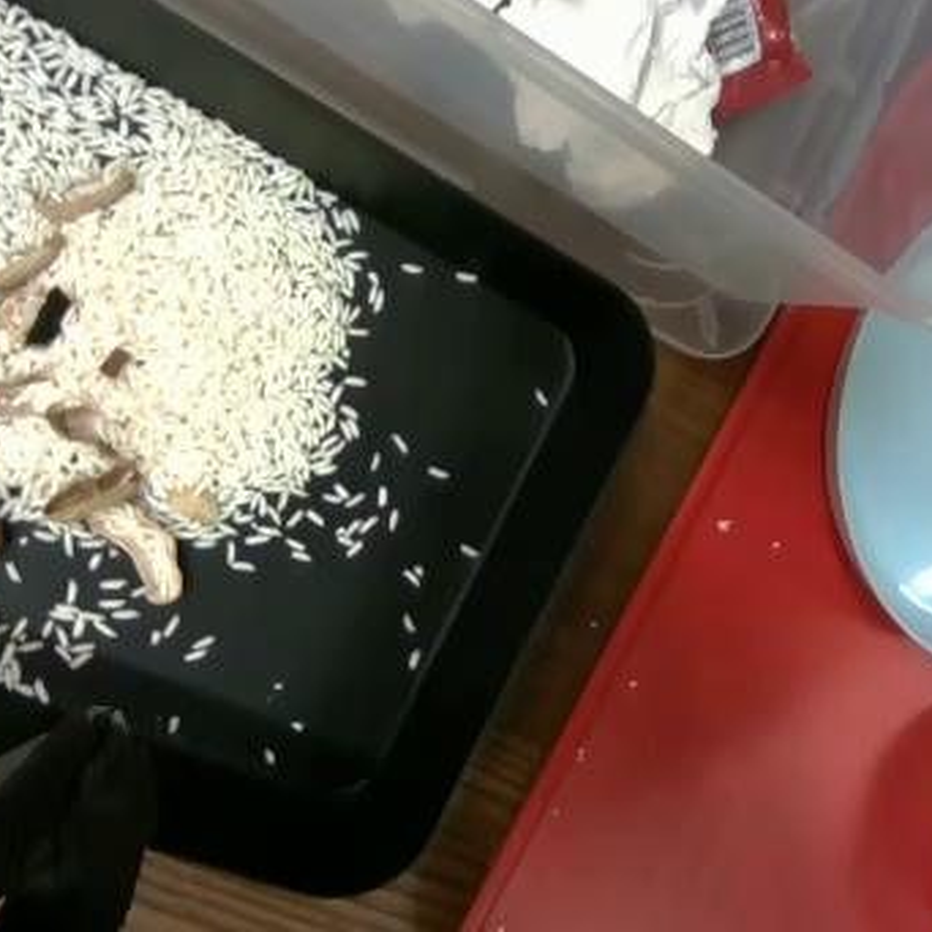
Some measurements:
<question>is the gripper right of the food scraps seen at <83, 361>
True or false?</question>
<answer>True</answer>
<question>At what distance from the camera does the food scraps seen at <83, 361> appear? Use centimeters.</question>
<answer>About 23.5 cm</answer>
